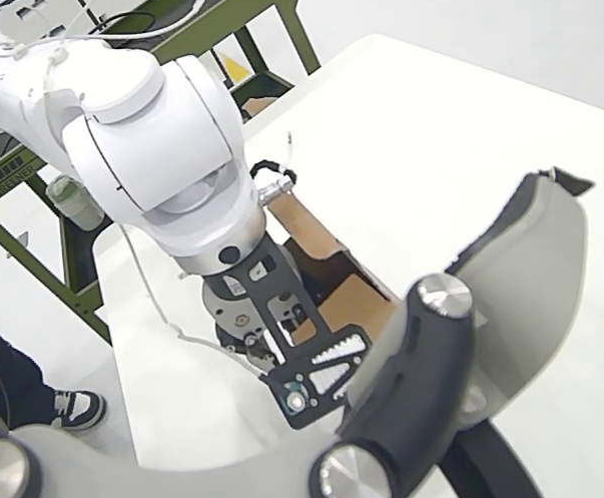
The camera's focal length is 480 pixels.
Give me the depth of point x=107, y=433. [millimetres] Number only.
1248
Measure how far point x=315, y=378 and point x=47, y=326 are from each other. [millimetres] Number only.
1560
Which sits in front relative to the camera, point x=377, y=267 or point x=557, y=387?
point x=557, y=387
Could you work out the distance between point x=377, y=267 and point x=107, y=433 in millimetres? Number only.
1019
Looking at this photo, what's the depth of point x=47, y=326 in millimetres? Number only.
1584
